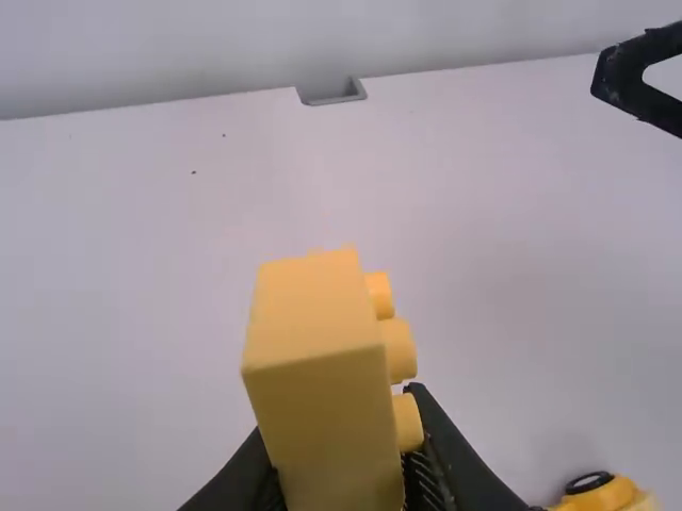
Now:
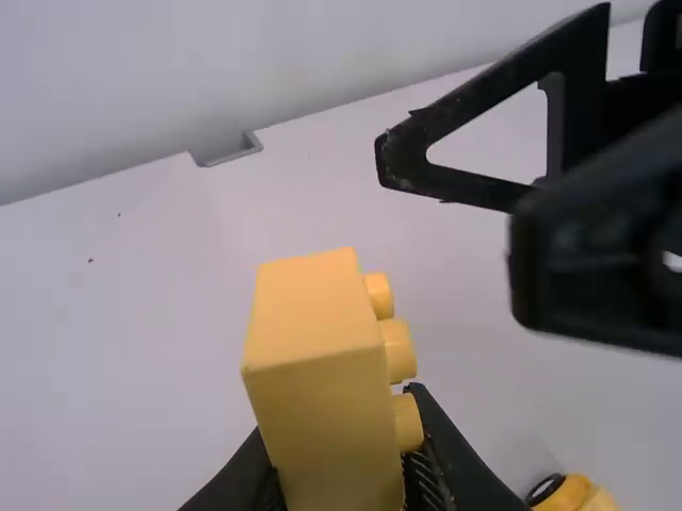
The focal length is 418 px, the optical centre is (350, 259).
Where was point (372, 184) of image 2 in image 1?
[468, 153]
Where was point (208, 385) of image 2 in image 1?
hidden
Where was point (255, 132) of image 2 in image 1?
[361, 80]
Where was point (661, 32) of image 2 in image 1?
moved
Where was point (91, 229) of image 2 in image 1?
[197, 144]
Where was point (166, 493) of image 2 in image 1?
[235, 393]
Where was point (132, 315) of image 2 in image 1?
[225, 230]
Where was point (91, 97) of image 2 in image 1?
[219, 16]
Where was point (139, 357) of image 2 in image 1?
[226, 269]
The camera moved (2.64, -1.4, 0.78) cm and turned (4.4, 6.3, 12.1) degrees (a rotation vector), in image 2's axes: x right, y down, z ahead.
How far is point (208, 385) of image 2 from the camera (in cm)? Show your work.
Same point in image 1: hidden, so can't triangulate
Depth by eye ≈ 26.7 cm
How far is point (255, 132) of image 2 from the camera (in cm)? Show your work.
Same point in image 1: (361, 80)
Lens distortion: small
Corrected for the turn = (361, 80) rotated by (-4.4, -6.3, -12.1) degrees = (282, 122)
Shift in x = 282 - 255 = 27 px
Pixels from centre = 282 - 350 = -68 px
Depth = (focal length * move right - pixels from centre * move ahead) / shift = (418 * 2.64 - (-68) * 0.78) / 27 = (1103.52 - (-53.04)) / 27 = 1156.56 / 27 = 42.8 cm
